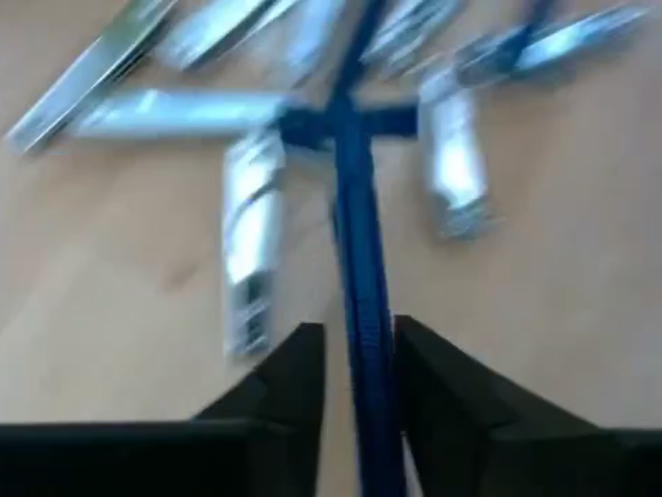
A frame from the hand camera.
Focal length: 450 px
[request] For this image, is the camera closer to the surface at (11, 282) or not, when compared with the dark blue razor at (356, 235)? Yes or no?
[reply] no
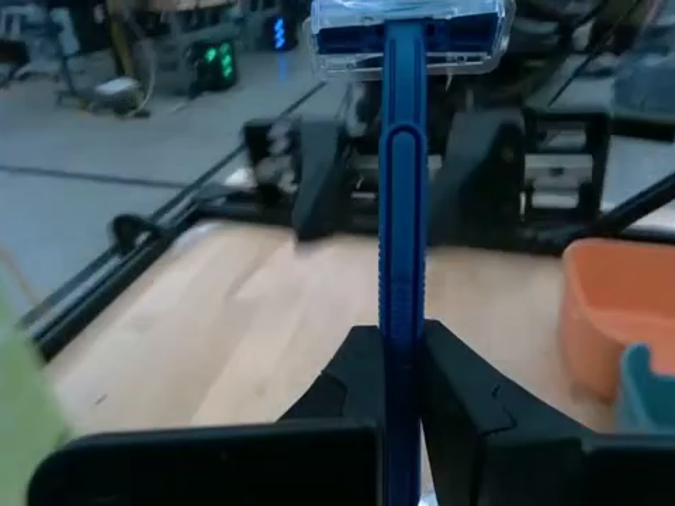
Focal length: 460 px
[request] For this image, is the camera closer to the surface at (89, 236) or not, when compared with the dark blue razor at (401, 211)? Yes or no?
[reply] no
